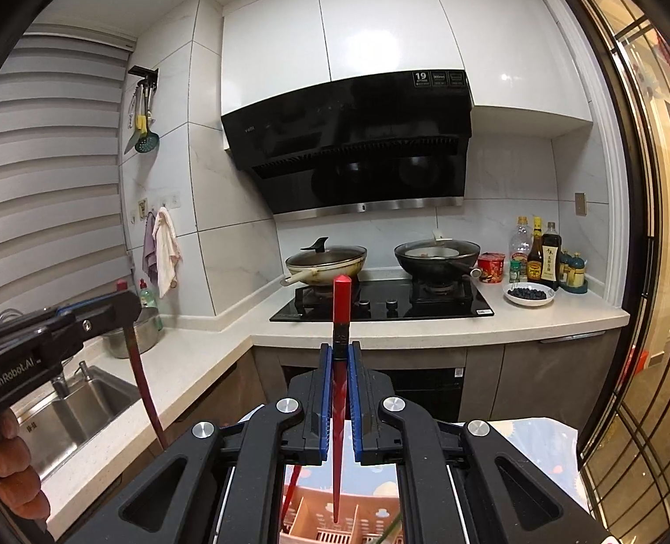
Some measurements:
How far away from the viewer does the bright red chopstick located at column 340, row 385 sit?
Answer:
about 4.6 inches
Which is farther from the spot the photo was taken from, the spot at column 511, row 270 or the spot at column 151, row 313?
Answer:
the spot at column 511, row 270
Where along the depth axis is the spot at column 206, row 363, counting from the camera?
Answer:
about 26.9 inches
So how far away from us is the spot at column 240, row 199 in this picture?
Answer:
about 42.7 inches
